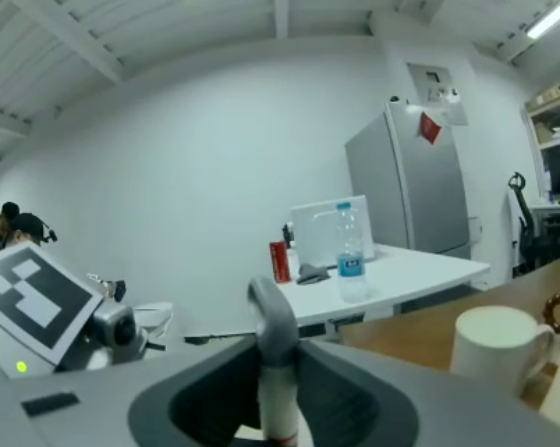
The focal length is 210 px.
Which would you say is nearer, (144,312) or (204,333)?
(144,312)

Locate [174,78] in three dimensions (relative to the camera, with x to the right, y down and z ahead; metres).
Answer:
(-0.991, -1.389, 1.661)

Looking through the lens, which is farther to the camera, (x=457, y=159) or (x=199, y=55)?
(x=199, y=55)

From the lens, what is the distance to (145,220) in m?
1.63

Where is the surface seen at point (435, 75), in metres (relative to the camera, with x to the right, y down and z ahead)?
(1.390, -1.334, 1.423)

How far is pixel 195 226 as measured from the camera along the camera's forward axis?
5.308 feet

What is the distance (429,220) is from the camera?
1.00 metres

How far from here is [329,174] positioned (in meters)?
1.60

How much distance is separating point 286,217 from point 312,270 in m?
0.96

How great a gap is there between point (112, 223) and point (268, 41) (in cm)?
225.9

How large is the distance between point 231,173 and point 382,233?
1176mm

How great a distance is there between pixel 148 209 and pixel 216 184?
0.65 metres

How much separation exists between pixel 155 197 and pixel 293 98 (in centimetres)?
143.0

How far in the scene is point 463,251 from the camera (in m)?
1.06

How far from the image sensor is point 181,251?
5.309ft

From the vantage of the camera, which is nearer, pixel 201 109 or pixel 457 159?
pixel 457 159

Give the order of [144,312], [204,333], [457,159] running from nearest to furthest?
[457,159] < [144,312] < [204,333]

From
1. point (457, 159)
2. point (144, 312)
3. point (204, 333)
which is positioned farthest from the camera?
point (204, 333)

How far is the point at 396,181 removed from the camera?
3.443 ft

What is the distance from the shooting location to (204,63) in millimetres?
1659

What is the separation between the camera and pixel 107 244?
1635 millimetres

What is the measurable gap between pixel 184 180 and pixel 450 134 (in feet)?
6.36

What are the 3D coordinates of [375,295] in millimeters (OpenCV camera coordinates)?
(226, 170, 456)
